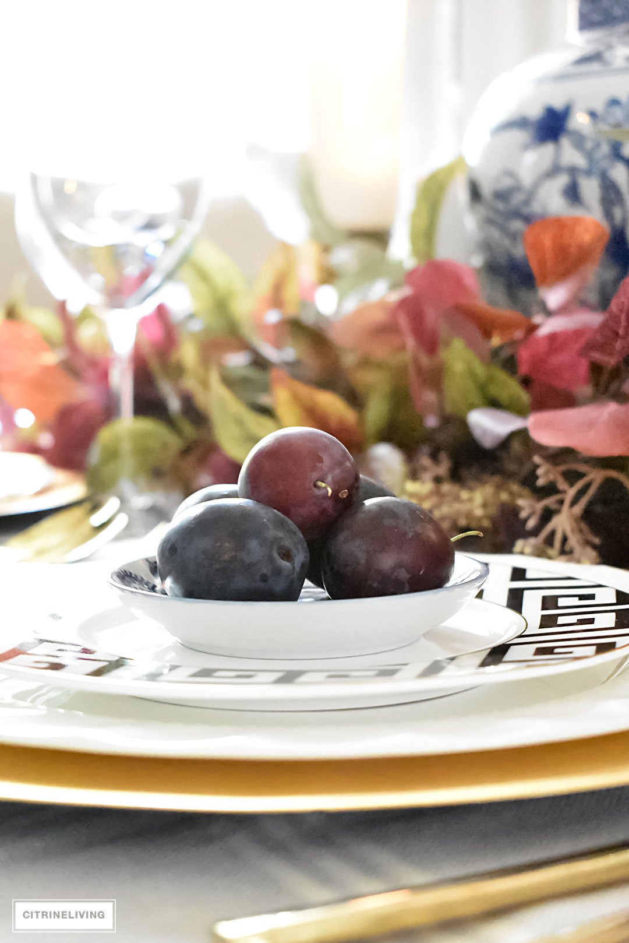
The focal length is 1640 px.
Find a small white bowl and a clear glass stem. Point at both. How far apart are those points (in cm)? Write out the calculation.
Small white bowl: pixel (299, 616), depth ≈ 55.0 cm
Clear glass stem: pixel (122, 359), depth ≈ 108.7 cm
Difference across the image ≈ 17.4 cm
Depth difference = 108.7 - 55.0 = 53.7 cm
Distance = sqrt(difference across the image^2 + depth difference^2) = sqrt(17.4^2 + 53.7^2) = 56.4 cm
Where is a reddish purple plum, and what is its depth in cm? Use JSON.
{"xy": [386, 551], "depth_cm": 57.8}
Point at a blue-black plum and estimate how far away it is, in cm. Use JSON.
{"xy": [233, 552], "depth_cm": 57.1}
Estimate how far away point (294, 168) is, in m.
1.39
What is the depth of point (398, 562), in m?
0.58
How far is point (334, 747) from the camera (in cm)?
49.5
